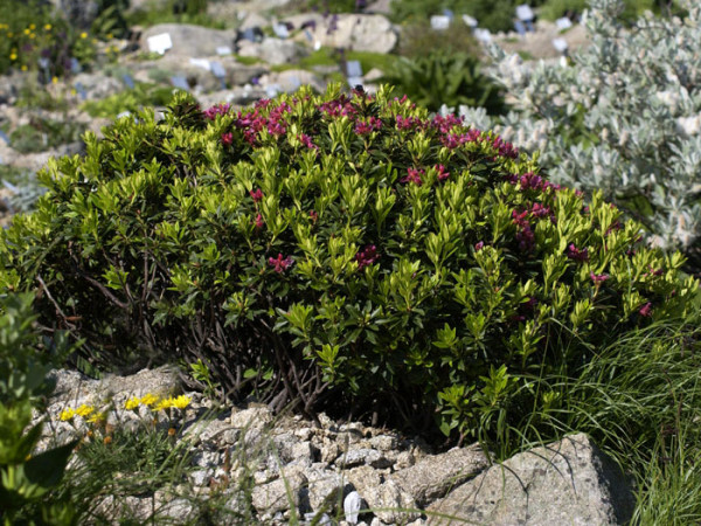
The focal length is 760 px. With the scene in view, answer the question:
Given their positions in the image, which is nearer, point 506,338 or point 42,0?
point 506,338

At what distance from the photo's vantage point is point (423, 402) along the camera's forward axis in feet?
9.70

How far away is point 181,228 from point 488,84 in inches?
208

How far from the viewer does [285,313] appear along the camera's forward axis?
2.77m

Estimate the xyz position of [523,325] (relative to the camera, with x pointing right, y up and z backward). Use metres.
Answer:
(0.67, -0.24, -2.92)

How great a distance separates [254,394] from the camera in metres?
3.33

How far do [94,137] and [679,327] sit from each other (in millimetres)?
2728

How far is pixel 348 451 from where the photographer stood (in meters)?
3.01

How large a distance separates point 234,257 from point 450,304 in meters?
0.83

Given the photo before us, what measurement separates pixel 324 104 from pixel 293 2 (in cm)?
1397

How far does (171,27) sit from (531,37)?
6.92 metres

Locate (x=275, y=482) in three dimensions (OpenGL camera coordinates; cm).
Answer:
(-28, -81, -280)

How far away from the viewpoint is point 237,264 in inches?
117

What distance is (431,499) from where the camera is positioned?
279cm

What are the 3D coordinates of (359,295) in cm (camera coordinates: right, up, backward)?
(3, -12, -288)

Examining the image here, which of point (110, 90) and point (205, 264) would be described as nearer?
point (205, 264)

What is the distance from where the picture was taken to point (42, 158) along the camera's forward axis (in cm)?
763

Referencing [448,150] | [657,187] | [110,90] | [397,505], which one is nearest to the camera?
[397,505]

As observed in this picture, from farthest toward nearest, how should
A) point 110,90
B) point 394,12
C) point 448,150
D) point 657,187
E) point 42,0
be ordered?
point 394,12
point 42,0
point 110,90
point 657,187
point 448,150

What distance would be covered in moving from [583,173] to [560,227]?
5.87ft

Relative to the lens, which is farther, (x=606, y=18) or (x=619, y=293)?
(x=606, y=18)

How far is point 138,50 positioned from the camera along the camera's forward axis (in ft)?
40.4

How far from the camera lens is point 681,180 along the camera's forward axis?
14.5 ft
